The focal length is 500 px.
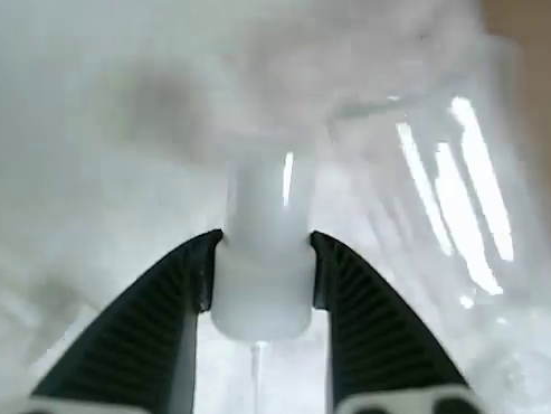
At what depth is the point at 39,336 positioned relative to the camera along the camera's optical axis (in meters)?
0.160

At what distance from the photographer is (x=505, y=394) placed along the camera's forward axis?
17.6cm

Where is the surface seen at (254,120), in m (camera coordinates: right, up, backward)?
(-0.006, 0.024, -0.139)

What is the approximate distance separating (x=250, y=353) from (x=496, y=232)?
0.287 feet

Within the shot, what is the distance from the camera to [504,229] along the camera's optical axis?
156 mm

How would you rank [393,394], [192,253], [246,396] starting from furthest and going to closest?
[246,396] > [192,253] > [393,394]

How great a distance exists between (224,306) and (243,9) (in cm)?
7.5

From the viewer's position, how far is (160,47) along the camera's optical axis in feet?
0.433

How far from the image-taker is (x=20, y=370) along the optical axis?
164mm

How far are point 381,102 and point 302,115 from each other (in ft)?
0.075

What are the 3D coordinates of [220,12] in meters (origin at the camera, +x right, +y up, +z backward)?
(-0.014, 0.050, -0.129)

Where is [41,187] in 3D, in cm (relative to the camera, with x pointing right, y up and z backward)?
(-6.6, 0.6, -14.4)

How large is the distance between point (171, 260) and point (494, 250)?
0.101 meters

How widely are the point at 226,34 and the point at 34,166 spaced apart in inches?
2.54

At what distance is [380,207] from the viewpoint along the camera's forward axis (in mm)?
151

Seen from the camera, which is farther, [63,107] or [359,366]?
[63,107]

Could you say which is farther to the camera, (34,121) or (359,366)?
(34,121)

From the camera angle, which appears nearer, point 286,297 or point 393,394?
point 393,394

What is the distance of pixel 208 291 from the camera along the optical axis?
0.124m

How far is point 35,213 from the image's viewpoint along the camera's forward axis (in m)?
0.147

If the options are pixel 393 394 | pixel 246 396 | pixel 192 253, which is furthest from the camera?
pixel 246 396

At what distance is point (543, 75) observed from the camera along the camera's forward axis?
13.6 cm

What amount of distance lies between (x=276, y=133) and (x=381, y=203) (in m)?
0.038
